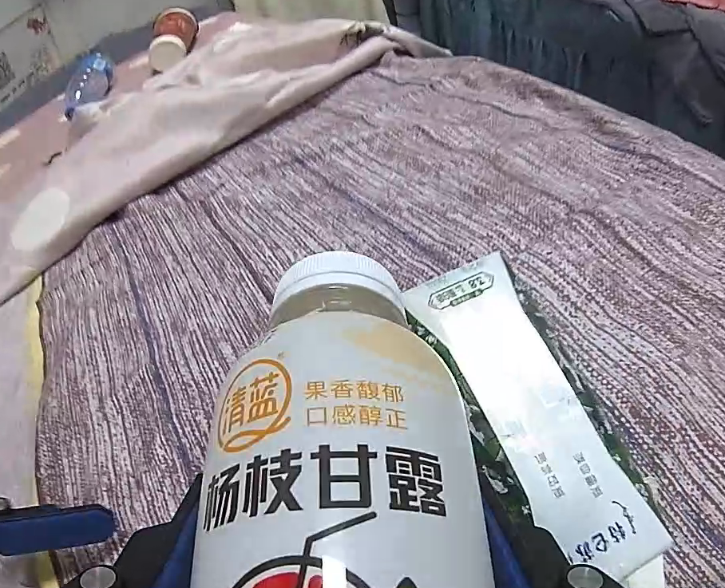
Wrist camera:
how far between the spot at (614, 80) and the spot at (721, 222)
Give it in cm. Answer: 56 cm
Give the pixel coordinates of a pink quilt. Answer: (151, 143)
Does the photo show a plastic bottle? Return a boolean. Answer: true
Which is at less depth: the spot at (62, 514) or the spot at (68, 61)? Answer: the spot at (62, 514)
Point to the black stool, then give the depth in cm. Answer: I don't see the black stool anywhere in the frame.
